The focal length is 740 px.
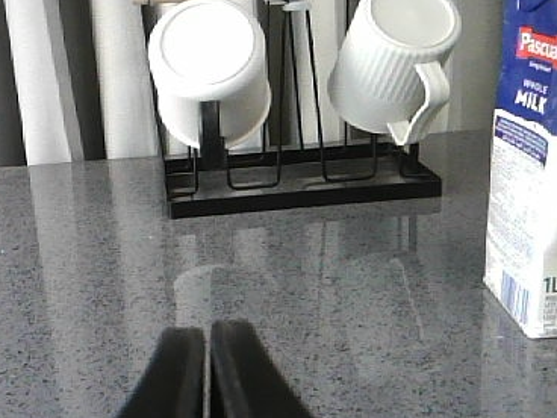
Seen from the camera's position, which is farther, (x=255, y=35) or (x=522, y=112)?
(x=255, y=35)

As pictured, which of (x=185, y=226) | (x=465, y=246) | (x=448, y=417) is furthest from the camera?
(x=185, y=226)

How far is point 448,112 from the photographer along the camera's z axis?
2.647 ft

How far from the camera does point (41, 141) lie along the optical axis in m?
0.741

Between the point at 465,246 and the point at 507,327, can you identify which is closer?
the point at 507,327

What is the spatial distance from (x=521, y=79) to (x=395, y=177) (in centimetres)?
25.0

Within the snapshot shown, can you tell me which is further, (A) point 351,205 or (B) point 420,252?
(A) point 351,205

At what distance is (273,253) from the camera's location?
0.508 m

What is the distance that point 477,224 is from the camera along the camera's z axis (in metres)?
0.544

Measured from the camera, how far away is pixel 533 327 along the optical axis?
0.393 meters

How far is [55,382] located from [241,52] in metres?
0.262

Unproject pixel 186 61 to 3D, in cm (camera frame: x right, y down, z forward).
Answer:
(-6.4, -10.4, 51.6)

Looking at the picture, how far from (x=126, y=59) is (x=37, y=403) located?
0.441 m

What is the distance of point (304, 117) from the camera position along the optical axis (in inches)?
30.05

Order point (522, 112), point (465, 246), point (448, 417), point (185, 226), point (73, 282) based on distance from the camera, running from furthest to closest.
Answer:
point (185, 226), point (465, 246), point (73, 282), point (522, 112), point (448, 417)

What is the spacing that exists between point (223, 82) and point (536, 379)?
0.899 ft

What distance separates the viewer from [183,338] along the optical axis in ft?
0.345

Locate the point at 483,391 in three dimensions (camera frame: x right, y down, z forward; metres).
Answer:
(0.093, 0.083, 0.353)

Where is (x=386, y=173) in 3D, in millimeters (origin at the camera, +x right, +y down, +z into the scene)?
(94, -31, 653)

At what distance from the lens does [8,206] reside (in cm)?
62.5

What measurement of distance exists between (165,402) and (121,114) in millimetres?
681

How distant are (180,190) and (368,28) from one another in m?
0.202

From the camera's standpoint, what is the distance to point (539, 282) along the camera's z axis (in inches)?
15.03
